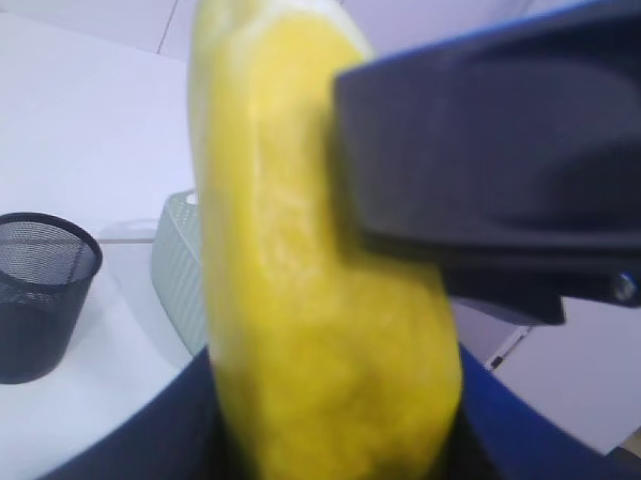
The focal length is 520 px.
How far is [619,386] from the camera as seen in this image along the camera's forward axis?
156.4 cm

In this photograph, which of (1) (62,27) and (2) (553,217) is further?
(1) (62,27)

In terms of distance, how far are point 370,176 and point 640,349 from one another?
1.712 m

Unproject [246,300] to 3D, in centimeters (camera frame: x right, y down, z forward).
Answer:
(-1.0, 0.8, 6.8)

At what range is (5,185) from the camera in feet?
1.838

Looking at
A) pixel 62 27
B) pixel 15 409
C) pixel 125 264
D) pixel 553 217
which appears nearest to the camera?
pixel 553 217

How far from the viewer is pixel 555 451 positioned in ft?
0.233

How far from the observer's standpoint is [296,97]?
0.236ft

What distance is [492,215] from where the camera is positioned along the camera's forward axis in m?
0.065

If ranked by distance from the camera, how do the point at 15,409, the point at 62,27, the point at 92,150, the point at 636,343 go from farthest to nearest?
the point at 636,343 → the point at 62,27 → the point at 92,150 → the point at 15,409

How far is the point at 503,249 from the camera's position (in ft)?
0.212

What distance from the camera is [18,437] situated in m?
0.371

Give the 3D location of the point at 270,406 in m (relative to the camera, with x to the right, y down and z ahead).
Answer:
(-0.007, 0.022, 0.070)

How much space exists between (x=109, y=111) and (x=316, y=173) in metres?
0.813

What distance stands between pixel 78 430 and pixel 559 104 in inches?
16.66

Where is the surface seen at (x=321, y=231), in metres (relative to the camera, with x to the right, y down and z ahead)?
(0.000, -0.001, 0.070)

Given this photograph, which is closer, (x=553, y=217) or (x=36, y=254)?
(x=553, y=217)

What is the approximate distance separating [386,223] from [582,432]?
6.182ft

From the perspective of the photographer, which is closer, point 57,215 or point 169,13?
point 57,215

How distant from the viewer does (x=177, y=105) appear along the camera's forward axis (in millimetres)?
933

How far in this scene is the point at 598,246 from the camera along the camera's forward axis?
61 millimetres
